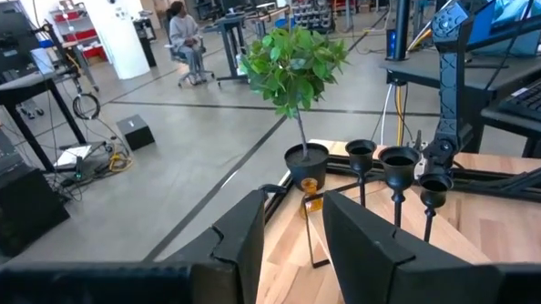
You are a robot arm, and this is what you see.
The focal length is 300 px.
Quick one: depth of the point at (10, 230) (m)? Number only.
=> 2.07
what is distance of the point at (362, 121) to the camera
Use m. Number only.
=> 3.00
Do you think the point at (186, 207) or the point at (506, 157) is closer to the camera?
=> point at (506, 157)
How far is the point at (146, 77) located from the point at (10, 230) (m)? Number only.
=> 4.29
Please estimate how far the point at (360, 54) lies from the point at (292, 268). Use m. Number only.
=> 5.00
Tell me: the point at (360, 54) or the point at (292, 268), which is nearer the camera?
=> point at (292, 268)
